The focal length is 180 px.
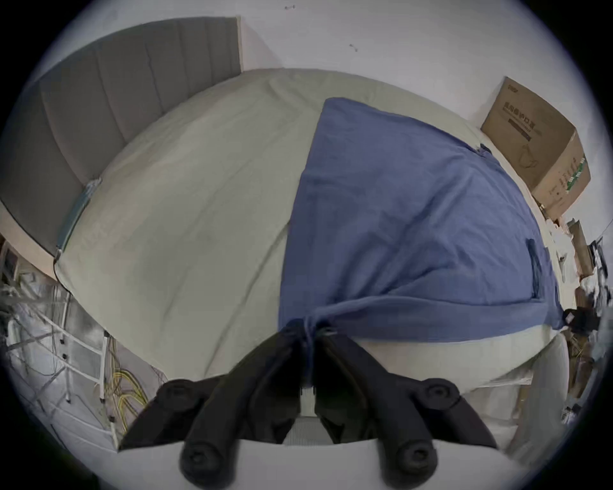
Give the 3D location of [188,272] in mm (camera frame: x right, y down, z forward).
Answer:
(-107, 24, 141)

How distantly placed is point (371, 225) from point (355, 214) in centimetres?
1.9

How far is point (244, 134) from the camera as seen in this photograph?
0.769ft

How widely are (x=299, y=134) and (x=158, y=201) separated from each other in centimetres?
21.4

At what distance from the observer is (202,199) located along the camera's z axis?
17.4 centimetres

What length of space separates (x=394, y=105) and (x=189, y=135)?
1.710 ft

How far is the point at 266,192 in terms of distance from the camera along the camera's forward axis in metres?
0.18

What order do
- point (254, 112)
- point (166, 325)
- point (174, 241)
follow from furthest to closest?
point (254, 112) > point (174, 241) > point (166, 325)

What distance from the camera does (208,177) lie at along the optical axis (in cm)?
18.8

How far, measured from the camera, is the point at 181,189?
179 mm

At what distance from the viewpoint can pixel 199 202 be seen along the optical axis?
0.565 feet

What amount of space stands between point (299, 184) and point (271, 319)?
0.14 m

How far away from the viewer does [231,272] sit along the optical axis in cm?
14.4

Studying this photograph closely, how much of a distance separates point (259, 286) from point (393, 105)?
575 mm

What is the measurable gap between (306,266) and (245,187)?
10.9cm

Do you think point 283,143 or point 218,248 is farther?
point 283,143

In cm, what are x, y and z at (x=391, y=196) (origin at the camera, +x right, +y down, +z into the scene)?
(9.2, -5.4, 17.9)

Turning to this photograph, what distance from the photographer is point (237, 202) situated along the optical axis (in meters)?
0.17

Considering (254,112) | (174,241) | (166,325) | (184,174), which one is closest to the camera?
(166,325)

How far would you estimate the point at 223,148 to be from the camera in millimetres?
215

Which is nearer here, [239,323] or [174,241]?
[239,323]

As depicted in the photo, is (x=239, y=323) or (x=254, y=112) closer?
(x=239, y=323)

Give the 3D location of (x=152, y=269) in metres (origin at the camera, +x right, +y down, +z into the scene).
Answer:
(-0.153, 0.024, 0.137)
